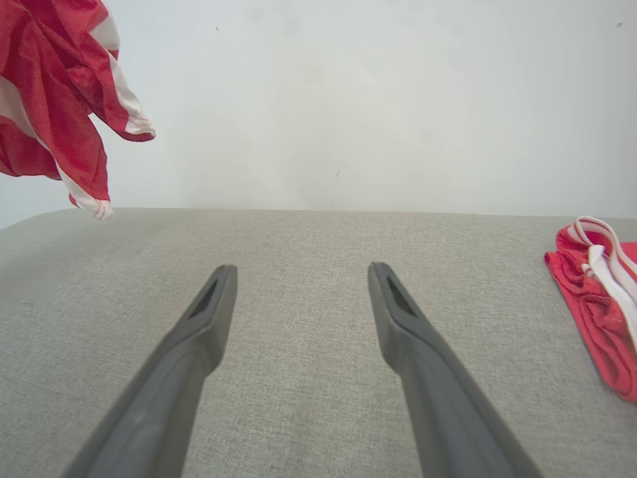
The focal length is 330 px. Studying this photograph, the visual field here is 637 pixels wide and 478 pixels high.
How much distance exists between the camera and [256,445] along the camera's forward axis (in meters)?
0.170

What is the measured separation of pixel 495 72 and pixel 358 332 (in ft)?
1.484

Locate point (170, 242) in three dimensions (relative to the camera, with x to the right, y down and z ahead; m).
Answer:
(-0.173, 0.004, 0.382)

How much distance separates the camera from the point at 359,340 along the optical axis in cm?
22.4

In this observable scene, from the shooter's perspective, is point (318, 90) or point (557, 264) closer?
point (557, 264)

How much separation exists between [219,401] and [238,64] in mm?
543

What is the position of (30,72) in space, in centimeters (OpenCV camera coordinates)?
(-21.8, -12.6, 24.8)

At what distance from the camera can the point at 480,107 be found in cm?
50.6

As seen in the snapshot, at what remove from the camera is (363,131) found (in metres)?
0.563

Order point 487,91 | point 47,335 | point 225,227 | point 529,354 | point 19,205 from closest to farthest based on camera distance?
point 529,354
point 47,335
point 225,227
point 487,91
point 19,205

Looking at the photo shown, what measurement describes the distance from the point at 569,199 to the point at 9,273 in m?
0.775

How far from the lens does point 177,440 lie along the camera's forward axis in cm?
6.2

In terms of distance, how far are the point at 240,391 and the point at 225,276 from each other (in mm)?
130

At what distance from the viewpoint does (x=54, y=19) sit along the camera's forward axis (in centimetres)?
26.7

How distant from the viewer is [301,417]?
7.11 inches

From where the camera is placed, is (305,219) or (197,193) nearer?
(305,219)

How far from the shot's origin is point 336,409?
0.600 feet

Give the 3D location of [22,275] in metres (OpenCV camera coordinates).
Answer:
(-0.323, 0.039, 0.345)

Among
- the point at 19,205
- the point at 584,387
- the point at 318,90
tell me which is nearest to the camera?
the point at 584,387

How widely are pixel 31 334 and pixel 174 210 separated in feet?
0.895

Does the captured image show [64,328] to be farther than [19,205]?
No

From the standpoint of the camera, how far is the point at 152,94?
627 millimetres

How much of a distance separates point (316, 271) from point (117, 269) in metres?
0.209
